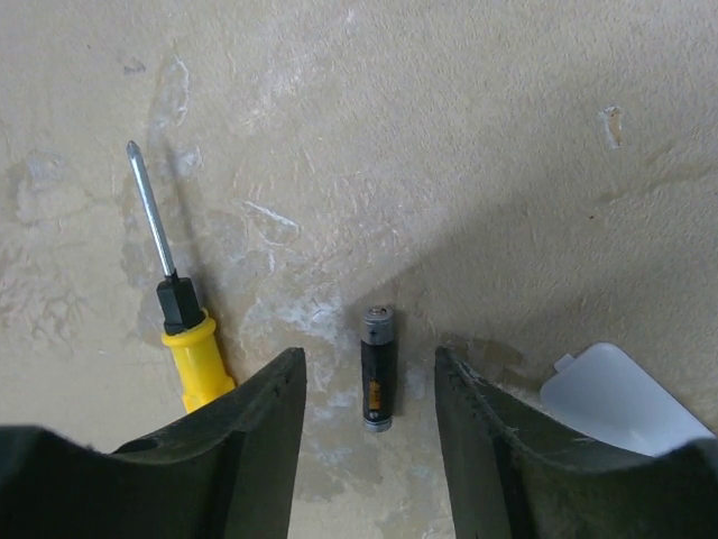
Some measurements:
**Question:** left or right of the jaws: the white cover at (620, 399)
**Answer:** Looks like right.

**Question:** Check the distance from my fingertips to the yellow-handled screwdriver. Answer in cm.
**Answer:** The gap is 7.1 cm.

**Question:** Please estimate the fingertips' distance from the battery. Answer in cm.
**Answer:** It's 0.7 cm.

